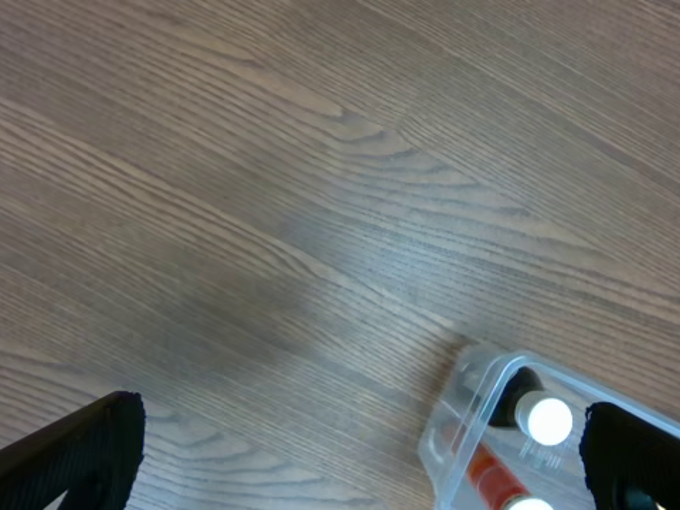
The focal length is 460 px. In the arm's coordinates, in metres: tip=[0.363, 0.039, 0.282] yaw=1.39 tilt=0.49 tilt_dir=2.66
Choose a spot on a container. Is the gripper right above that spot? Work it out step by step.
Container: at (544, 462)
Where the gripper would land: (305, 301)
Gap right in the image ~ 0.213 m
Gap up in the image ~ -0.145 m
Image right, in the arm's axes = (cos(yaw), sin(yaw)) = (cos(1.39), sin(1.39)) = (0.180, 0.984)
Image up, in the arm's axes = (-sin(yaw), cos(yaw)) = (-0.984, 0.180)
Move = gap right * image right + gap up * image up = 0.213 * (0.180, 0.984) + (-0.145) * (-0.984, 0.180) = (0.181, 0.183) m
Goal = tip + move = (0.363, 0.039) + (0.181, 0.183) = (0.544, 0.222) m
Distance to move = sqrt(0.181**2 + 0.183**2) = 0.257 m
Lined up (within 0.02 m)? 0.257 >= 0.02, so no
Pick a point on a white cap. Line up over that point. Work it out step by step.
White cap: at (544, 417)
Where the gripper would land: (305, 301)
Gap right in the image ~ 0.144 m
Gap up in the image ~ -0.063 m
Image right, in the arm's axes = (cos(yaw), sin(yaw)) = (cos(1.39), sin(1.39)) = (0.180, 0.984)
Image up, in the arm's axes = (-sin(yaw), cos(yaw)) = (-0.984, 0.180)
Move = gap right * image right + gap up * image up = 0.144 * (0.180, 0.984) + (-0.063) * (-0.984, 0.180) = (0.088, 0.130) m
Goal = tip + move = (0.363, 0.039) + (0.088, 0.130) = (0.451, 0.169) m
Distance to move = sqrt(0.088**2 + 0.130**2) = 0.157 m
Lined up to begin with (within 0.02 m)? 0.157 >= 0.02, so no
